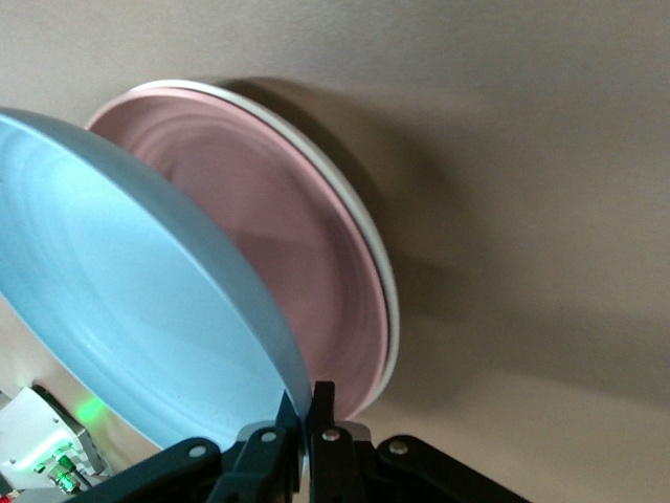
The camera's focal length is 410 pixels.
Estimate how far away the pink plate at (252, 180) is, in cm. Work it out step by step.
Real size ≈ 14.9 cm
Opposite edges: (151, 88), (388, 362)
Size in pixels = √((388 - 151)² + (362 - 88)²) = 362 px
Depth = focal length · real size / size in pixels = 410 · 14.9 / 362 = 16.9 cm
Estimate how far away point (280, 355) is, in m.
0.12
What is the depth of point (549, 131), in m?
0.13
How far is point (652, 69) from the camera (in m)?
0.11
